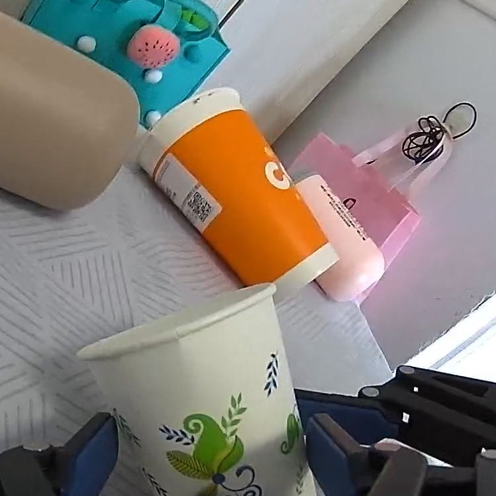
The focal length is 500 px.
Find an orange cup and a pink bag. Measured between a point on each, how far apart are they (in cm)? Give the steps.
Orange cup: at (242, 191), depth ≈ 28.8 cm
Pink bag: at (374, 191), depth ≈ 88.1 cm
Offset in the image plane ≈ 33.3 cm
Depth offset = 88.1 - 28.8 = 59.3 cm
Total distance = √(offset in the image plane² + depth offset²) = √(33.3² + 59.3²) = 68.0 cm
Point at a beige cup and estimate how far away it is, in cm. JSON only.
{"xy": [16, 105], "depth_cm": 17.9}
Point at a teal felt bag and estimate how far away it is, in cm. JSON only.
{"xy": [136, 26], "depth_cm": 61.1}
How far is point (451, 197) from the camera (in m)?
0.834
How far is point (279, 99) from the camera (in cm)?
108.0
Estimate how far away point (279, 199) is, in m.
0.291
